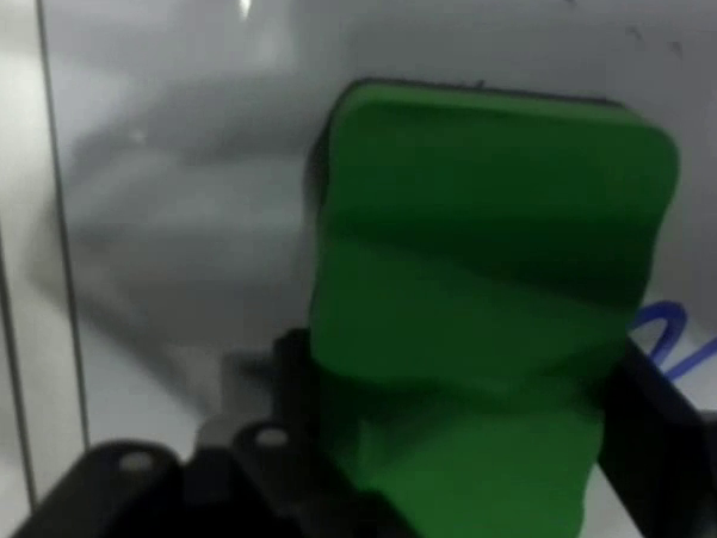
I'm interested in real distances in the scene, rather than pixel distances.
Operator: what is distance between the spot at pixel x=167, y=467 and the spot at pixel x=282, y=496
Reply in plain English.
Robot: My estimate is 1.7cm.
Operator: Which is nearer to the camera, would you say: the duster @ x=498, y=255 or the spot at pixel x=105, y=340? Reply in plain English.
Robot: The duster @ x=498, y=255 is the nearer one.
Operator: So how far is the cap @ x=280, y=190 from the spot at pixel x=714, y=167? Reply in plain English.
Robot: I don't see any cap in this image.
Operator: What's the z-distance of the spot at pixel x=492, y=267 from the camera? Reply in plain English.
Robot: I'd estimate 14.5cm.
